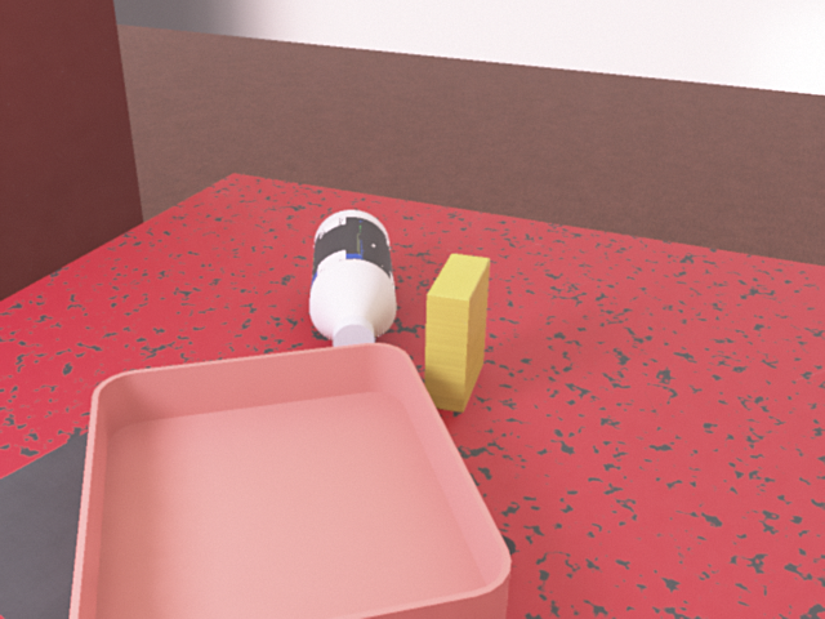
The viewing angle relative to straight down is 62 degrees.
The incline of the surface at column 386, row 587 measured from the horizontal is 0 degrees.
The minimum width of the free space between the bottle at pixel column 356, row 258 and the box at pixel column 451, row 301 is 4.3 cm.
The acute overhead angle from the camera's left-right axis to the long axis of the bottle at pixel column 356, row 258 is 86 degrees.
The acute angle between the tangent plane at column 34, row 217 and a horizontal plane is 90 degrees.
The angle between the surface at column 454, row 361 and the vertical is 0 degrees.
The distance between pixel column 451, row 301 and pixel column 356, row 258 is 13.0 cm.
